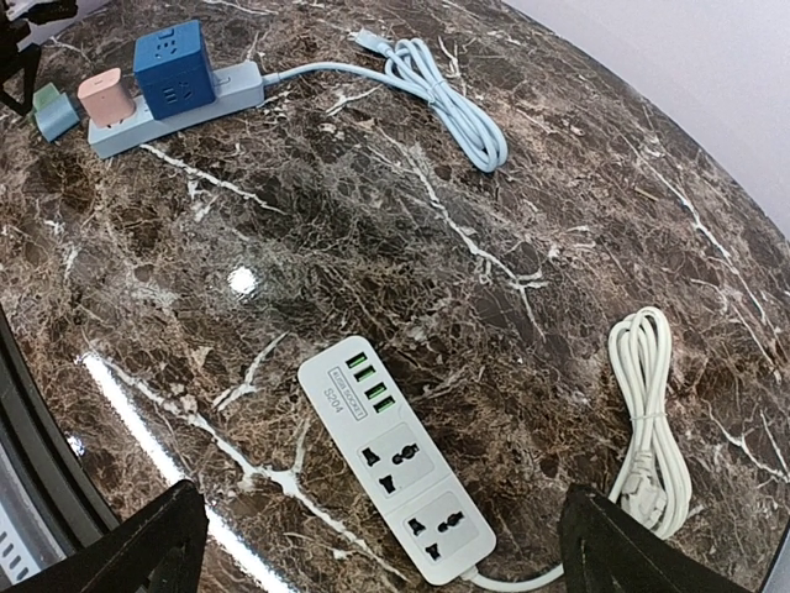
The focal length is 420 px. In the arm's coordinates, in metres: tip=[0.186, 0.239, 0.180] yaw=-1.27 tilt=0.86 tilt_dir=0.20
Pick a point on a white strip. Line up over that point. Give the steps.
White strip: at (395, 455)
Going straight down, the gripper lands at: (359, 487)
Offset right in the picture ≈ 0.021 m
Offset up in the picture ≈ 0.018 m
Picture right, in the arm's axes = (cos(yaw), sin(yaw)) = (cos(-1.27), sin(-1.27)) = (0.296, -0.955)
Picture up, in the arm's axes = (-sin(yaw), cos(yaw)) = (0.955, 0.296)
Move = offset right × picture right + offset up × picture up = 0.021 × (0.296, -0.955) + 0.018 × (0.955, 0.296) = (0.023, -0.015) m
Target = tip + move = (0.186, 0.239) + (0.023, -0.015) = (0.209, 0.224) m
Length of the move = √(0.023² + (-0.015)²) = 0.027 m
Lined up before moving (within 0.02 m)? 0.027 ≥ 0.02, so no
